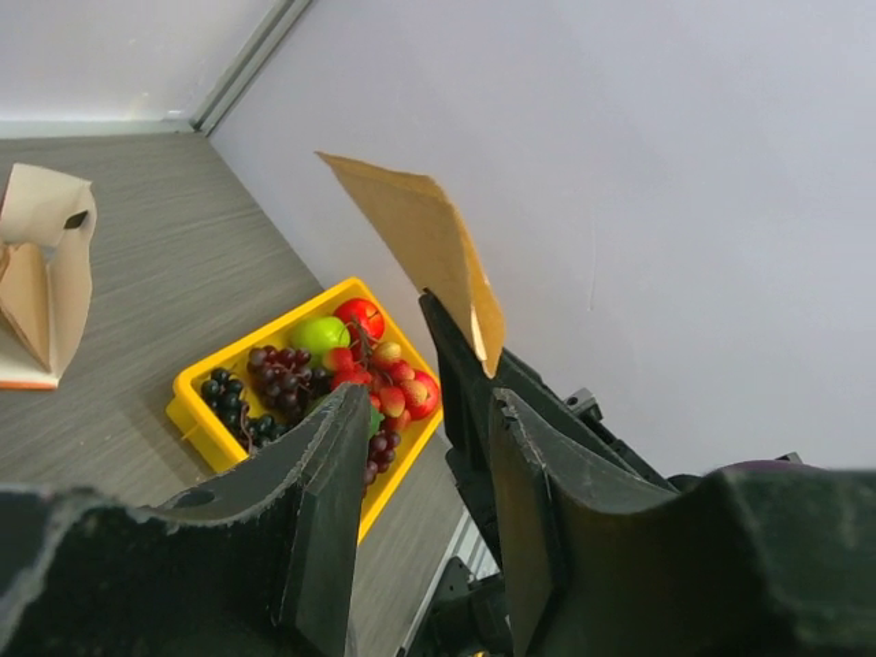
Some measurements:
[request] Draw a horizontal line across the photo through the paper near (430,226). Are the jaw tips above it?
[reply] No.
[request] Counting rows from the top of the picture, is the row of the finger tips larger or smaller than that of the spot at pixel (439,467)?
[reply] The row number is smaller for the finger tips.
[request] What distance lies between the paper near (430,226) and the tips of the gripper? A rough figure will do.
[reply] Around 2 inches to the paper near (430,226).
